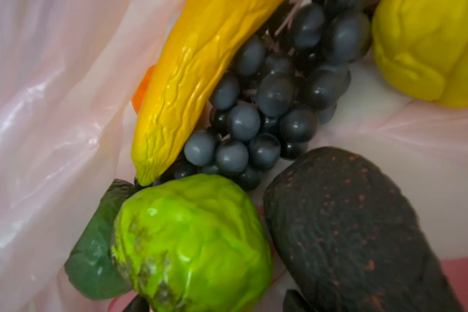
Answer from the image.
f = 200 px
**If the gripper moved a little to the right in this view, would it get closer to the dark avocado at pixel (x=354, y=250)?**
yes

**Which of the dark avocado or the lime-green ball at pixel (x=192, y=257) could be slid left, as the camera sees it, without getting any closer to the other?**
the lime-green ball

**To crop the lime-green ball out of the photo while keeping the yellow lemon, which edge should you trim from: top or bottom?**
bottom

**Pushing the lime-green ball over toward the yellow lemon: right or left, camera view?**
right

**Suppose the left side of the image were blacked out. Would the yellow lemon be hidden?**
no

